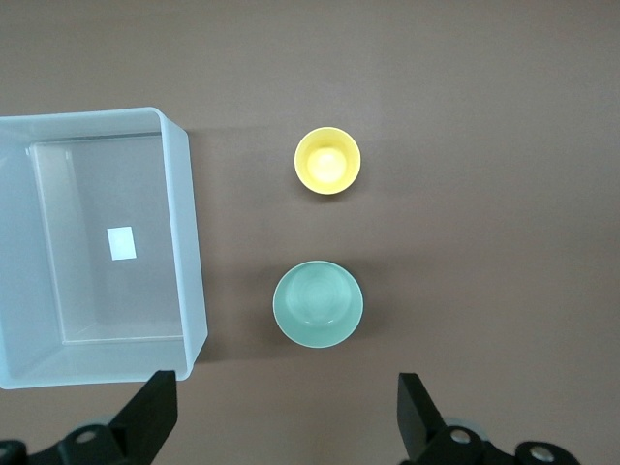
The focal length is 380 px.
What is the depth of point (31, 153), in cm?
51.9
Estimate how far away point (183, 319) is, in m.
0.446
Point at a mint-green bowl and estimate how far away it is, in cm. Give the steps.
Pixel: (317, 297)
Opposite edges: (273, 304), (362, 304)
Span in the image = 362 - 273 = 89 px
Actual span ≈ 12.2 cm
Distance from the camera = focal length * actual span / span in the image = 380 * 12.2 / 89 = 52.1 cm
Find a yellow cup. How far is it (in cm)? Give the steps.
Pixel: (327, 159)
Opposite edges: (327, 127), (327, 194)
Span in the image = 194 - 127 = 67 px
Actual span ≈ 8.6 cm
Distance from the camera = focal length * actual span / span in the image = 380 * 8.6 / 67 = 48.8 cm
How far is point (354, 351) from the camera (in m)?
0.555
